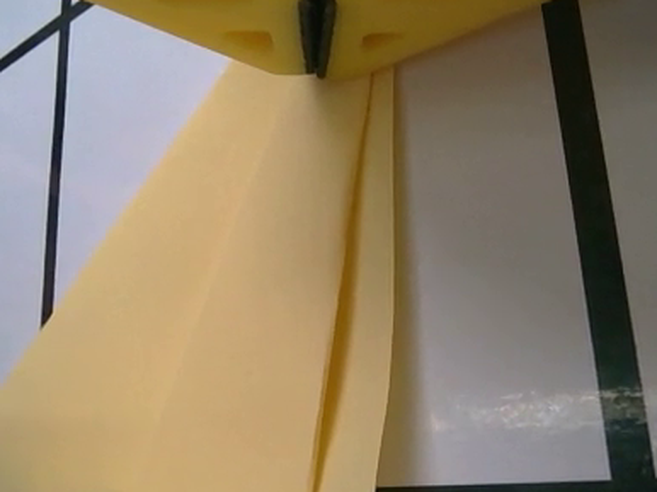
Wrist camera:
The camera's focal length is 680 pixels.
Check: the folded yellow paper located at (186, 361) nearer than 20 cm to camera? Yep
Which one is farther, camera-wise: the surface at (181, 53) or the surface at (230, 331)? surface at (181, 53)
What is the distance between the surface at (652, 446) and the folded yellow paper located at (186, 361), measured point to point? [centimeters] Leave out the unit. 6.4
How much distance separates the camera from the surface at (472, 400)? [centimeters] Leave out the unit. 7.2
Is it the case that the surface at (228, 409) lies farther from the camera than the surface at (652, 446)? Yep
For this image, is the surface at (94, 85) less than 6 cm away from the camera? Nope
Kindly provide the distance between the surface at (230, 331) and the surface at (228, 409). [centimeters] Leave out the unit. 1.1
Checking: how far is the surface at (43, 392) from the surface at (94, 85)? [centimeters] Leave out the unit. 6.0
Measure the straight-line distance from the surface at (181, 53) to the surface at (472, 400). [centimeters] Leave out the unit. 8.0
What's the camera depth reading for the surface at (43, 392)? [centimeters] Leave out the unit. 11.9
